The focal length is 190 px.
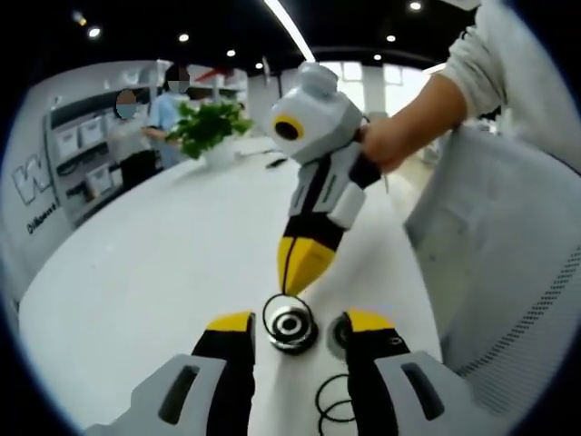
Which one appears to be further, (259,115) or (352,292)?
(259,115)

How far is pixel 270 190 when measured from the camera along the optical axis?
1.497ft

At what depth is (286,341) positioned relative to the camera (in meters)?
0.134

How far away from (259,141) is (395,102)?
14.670 feet

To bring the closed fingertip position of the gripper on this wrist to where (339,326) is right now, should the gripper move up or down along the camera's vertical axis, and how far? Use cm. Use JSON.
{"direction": "down", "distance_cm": 2.8}

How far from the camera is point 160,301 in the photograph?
0.188 meters

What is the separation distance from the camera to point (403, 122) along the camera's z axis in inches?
6.77

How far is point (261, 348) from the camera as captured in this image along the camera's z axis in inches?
5.71

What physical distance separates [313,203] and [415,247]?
212 millimetres

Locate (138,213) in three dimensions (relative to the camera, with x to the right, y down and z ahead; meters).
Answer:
(-0.478, -0.026, 0.446)

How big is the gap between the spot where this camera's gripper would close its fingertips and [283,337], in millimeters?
43

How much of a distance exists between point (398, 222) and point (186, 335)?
34.0cm

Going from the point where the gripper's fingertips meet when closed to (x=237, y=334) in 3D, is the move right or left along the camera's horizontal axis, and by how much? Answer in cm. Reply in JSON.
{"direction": "left", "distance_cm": 3.1}

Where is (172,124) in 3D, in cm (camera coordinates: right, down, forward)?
(-98.9, -78.2, 117.5)

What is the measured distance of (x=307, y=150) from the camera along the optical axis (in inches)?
6.64

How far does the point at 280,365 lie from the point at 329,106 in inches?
8.48

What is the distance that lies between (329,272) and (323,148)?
13.8cm

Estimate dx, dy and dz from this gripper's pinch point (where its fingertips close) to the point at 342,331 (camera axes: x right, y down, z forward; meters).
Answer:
(0.035, 0.030, 0.021)

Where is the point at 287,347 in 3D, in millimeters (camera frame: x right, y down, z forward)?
(-6, 99, 131)

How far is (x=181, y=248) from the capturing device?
28.3 cm

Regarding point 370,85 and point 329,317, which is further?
point 370,85

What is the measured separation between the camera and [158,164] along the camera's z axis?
6.757 ft

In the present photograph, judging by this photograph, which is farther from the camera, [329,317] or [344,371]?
[329,317]

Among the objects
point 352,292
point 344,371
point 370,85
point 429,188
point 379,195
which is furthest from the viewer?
point 370,85

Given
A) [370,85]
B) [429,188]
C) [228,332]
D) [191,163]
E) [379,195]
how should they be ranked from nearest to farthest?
[228,332], [429,188], [379,195], [191,163], [370,85]

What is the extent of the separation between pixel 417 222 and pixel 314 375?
0.267 metres

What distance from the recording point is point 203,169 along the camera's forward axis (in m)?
0.781
